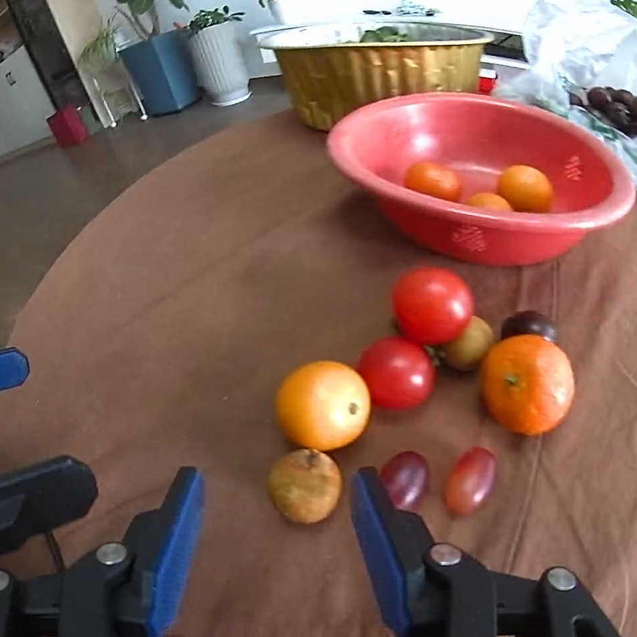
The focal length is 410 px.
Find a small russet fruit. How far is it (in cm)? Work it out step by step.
Pixel: (304, 484)
Edge pixels: (289, 453), (322, 520)
Apparent size = sqrt((322 - 289)^2 + (520 - 453)^2) = 75 px
True size: about 2.7 cm
Distance from the camera = focal length * true size / apparent size = 410 * 2.7 / 75 = 14.8 cm
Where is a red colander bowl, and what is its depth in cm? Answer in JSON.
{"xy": [478, 136], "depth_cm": 25.1}
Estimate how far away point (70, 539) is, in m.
0.17
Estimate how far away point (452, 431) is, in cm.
15.9
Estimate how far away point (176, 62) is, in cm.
182.6
